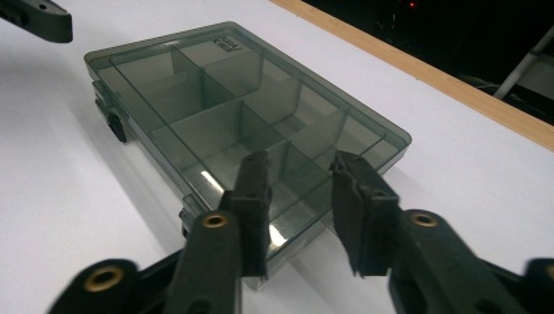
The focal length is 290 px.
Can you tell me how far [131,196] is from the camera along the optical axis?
0.599 feet

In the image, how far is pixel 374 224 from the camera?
0.07 metres

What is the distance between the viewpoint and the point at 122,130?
0.20 metres

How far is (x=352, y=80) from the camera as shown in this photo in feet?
1.03

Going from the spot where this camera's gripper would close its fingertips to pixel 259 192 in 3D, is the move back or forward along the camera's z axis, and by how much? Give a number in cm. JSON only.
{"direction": "back", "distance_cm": 3.7}

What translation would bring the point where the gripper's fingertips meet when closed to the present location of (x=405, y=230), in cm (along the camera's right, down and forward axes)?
(2.1, 1.1, -4.7)

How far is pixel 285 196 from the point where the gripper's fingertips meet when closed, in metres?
0.08

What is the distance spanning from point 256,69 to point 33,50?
225 millimetres

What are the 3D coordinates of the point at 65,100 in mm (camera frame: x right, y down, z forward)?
(-177, -48, 237)

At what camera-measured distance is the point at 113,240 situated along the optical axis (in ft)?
0.53

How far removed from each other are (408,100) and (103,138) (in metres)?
0.29

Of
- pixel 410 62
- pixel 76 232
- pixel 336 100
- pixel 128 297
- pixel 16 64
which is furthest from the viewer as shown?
pixel 410 62

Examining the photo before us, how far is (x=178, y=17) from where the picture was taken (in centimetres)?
37.0

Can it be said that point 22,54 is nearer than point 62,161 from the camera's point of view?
No

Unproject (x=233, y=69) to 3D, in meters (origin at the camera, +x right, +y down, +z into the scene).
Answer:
(-0.037, -0.073, 0.240)

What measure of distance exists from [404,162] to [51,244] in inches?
9.80

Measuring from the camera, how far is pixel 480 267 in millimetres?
53

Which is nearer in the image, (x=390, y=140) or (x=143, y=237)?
(x=143, y=237)

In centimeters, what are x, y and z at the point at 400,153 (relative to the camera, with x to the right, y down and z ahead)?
(7.9, -0.2, 17.9)

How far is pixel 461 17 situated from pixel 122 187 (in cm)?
164.7

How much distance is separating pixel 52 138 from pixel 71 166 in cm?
3.6

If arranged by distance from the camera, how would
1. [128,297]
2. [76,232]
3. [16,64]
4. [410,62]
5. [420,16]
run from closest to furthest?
[128,297] < [76,232] < [16,64] < [410,62] < [420,16]

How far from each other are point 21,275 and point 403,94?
13.33 inches

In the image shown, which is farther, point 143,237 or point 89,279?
point 143,237

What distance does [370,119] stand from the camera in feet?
0.65

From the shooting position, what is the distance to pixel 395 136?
187 millimetres

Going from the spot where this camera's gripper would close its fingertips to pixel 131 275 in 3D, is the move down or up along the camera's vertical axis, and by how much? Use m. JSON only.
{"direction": "down", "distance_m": 0.017}
